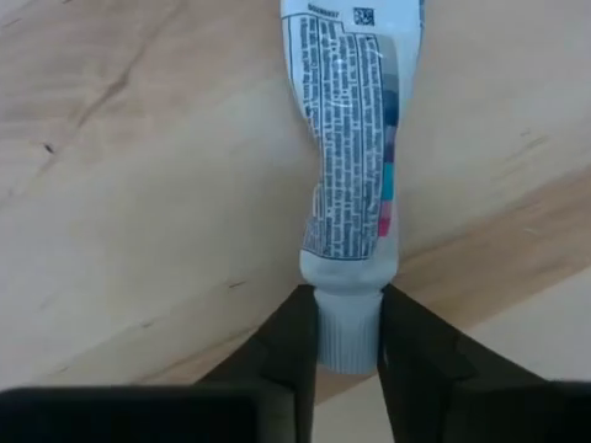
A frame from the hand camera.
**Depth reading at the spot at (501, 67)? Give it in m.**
0.100

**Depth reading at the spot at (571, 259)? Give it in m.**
0.106

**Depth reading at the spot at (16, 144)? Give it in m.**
0.100

